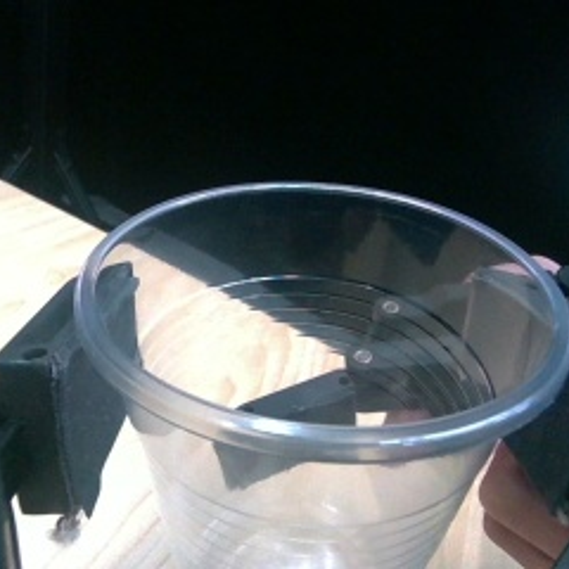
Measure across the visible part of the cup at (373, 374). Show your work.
True span ≈ 6.3 cm
Opposite edges: (103, 374), (565, 374)
Apparent span = 565 - 103 = 462 px
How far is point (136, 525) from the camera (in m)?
0.252
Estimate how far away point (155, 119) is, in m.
1.253
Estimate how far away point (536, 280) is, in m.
0.088
